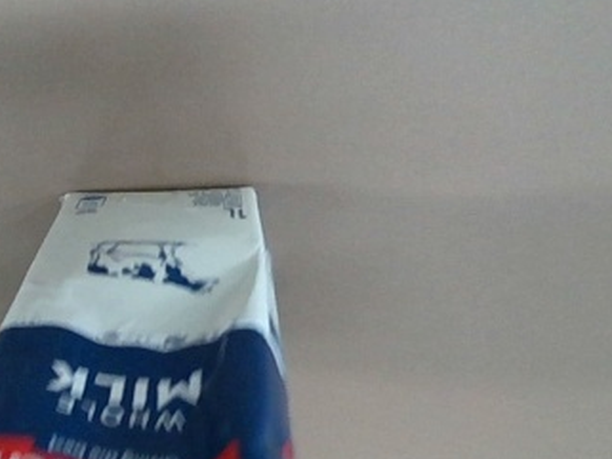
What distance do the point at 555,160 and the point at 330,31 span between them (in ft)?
0.322

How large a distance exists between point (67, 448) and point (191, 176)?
0.502ft

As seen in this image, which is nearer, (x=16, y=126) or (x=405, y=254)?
(x=16, y=126)

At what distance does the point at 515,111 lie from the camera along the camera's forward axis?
0.928ft

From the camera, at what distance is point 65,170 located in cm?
26.9

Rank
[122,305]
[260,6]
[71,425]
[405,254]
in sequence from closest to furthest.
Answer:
[71,425] → [122,305] → [260,6] → [405,254]

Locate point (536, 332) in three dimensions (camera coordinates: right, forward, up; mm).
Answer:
(94, 320, -43)

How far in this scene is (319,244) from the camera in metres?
0.293

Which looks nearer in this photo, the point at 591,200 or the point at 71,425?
the point at 71,425

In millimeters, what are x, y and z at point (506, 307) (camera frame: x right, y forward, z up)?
(80, 314, -32)

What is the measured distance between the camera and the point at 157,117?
267 millimetres

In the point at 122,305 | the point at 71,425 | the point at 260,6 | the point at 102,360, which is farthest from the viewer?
the point at 260,6

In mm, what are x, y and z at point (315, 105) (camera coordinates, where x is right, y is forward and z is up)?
(2, 272, 44)

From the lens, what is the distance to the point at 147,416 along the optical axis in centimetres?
15.1

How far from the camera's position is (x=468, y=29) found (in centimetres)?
26.9

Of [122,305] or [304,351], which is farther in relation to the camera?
[304,351]

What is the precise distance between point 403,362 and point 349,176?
0.088 meters

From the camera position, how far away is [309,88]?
0.886 ft

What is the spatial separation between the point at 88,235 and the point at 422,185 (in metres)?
0.128

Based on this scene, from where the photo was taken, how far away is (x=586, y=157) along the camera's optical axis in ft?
0.961

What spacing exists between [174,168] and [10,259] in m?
0.076

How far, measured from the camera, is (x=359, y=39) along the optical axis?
0.266m
